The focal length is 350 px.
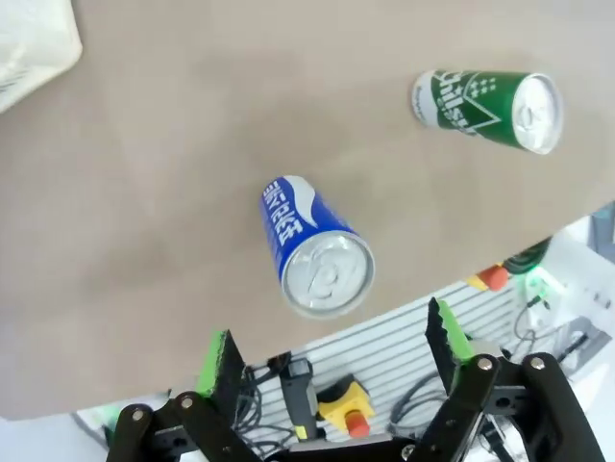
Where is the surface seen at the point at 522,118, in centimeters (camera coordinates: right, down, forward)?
(12.9, -7.1, 17.4)

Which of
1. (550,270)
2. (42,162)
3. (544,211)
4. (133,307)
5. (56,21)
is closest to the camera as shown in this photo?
(56,21)

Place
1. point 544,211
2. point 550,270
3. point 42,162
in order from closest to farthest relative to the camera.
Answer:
point 42,162
point 544,211
point 550,270

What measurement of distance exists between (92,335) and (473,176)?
430 millimetres

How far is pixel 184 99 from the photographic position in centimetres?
24.9

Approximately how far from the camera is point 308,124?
27.9 cm

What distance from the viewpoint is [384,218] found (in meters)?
0.328

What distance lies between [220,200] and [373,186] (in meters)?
0.137

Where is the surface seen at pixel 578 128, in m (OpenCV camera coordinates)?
(0.352, -0.141, 0.341)

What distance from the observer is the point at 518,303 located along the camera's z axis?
61.6 centimetres

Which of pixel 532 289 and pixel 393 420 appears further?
pixel 393 420

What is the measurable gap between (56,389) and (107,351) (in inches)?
4.57

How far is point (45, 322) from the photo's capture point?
288 mm

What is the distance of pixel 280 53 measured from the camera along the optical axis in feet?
0.825

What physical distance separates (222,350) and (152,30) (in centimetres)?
24.4

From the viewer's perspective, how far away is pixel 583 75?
31.5 cm

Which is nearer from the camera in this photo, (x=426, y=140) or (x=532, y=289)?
(x=426, y=140)

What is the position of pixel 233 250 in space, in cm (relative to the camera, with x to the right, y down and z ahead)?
(-6.6, 1.2, 30.7)

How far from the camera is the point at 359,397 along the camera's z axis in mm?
553

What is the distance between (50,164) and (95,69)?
0.293 feet

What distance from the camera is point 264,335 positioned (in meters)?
0.349

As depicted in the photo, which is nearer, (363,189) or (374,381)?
(363,189)

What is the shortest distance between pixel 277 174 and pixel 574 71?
0.393 metres
